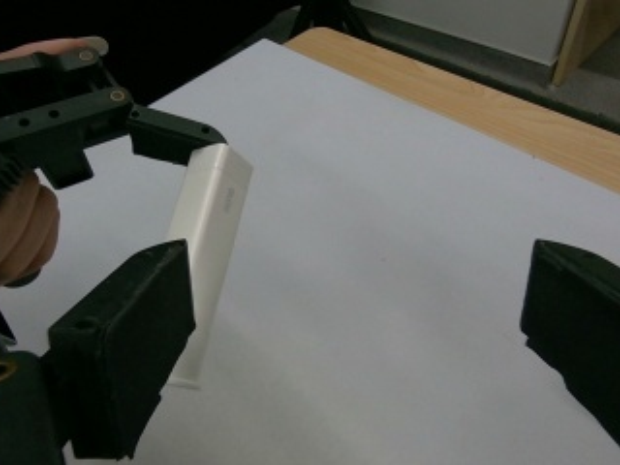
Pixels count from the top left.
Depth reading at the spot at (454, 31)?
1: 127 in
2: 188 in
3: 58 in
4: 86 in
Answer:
3
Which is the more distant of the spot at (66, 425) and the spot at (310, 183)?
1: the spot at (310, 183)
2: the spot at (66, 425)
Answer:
1
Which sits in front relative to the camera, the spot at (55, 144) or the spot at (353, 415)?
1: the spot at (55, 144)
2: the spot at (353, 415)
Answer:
1
